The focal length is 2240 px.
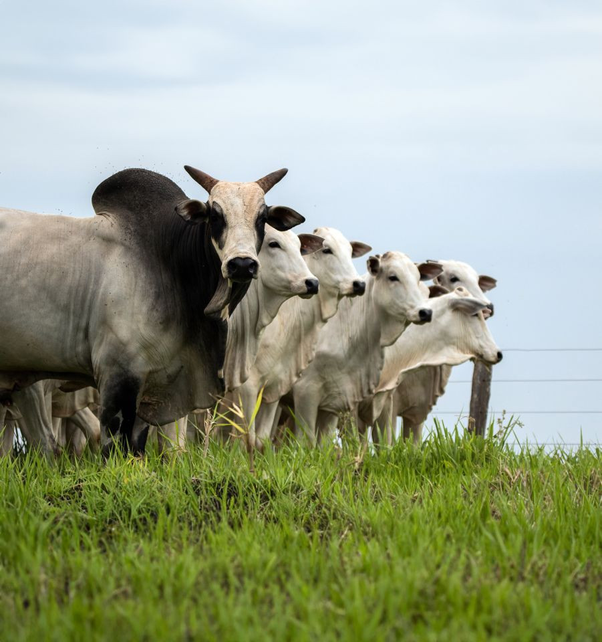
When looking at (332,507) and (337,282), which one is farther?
(337,282)

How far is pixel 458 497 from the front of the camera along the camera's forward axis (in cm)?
1162

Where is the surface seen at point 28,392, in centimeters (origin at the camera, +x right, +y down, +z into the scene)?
(-186, 49, 1524)

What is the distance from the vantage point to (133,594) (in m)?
8.61

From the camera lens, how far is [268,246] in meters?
16.1

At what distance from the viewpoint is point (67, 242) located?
14.0 metres

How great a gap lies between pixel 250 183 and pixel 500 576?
523cm

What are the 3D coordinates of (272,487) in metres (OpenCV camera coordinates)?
(-0.15, 0.85, 11.41)

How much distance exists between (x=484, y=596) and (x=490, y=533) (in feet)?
5.77

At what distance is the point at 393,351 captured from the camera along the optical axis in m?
21.2

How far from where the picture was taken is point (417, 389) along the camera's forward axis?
23.1m

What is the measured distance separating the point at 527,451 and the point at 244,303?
2737mm

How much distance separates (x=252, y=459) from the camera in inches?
464

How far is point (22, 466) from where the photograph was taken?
13.4 m

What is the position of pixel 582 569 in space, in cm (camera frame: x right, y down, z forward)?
(122, 108, 969)

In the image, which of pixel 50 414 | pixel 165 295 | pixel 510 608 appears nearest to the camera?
pixel 510 608

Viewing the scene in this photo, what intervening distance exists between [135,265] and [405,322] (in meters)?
6.18

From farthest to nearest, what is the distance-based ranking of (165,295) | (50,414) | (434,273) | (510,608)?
(434,273)
(50,414)
(165,295)
(510,608)

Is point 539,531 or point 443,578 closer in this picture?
point 443,578

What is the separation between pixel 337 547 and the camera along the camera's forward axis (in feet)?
31.6

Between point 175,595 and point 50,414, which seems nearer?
point 175,595

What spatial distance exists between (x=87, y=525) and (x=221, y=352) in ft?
11.7

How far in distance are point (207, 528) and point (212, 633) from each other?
2600mm
